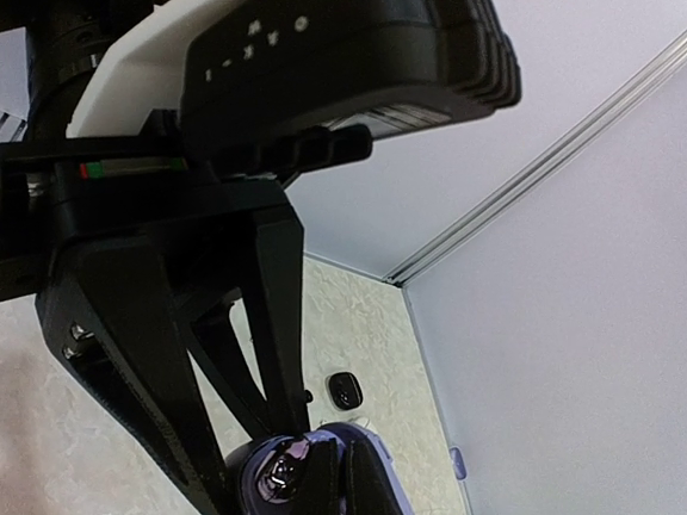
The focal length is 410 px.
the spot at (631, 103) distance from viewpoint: 548 millimeters
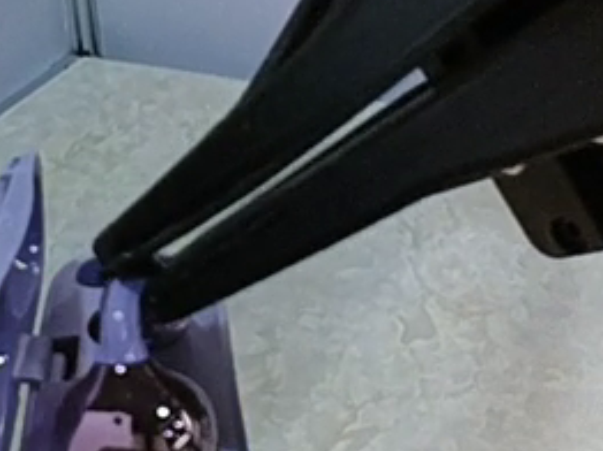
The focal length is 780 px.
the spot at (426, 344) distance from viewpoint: 557 millimeters
